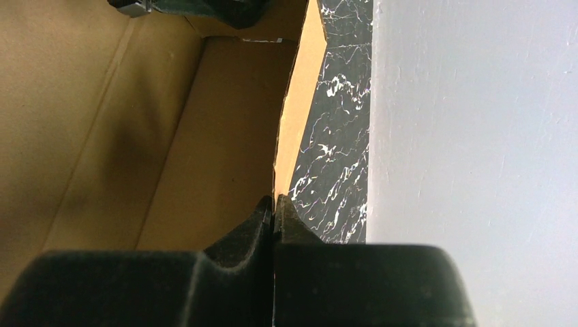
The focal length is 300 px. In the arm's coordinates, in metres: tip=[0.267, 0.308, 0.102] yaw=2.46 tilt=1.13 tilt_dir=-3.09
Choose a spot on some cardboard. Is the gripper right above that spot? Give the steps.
Cardboard: at (131, 176)
Going straight down, the gripper lands at: (183, 182)
Offset right in the picture: about -0.023 m
Offset up in the picture: about 0.006 m
Picture right, in the arm's axes = (cos(yaw), sin(yaw)) = (cos(2.46), sin(2.46)) = (-0.777, 0.630)
Picture up, in the arm's axes = (-sin(yaw), cos(yaw)) = (-0.630, -0.777)
Move = offset right * picture right + offset up * picture up = -0.023 * (-0.777, 0.630) + 0.006 * (-0.630, -0.777) = (0.014, -0.019) m
Goal = tip + move = (0.267, 0.308) + (0.014, -0.019) = (0.281, 0.289) m
Distance to move = sqrt(0.014^2 + (-0.019)^2) = 0.024 m
Lined up (within 0.02 m)? 0.024 >= 0.02, so no
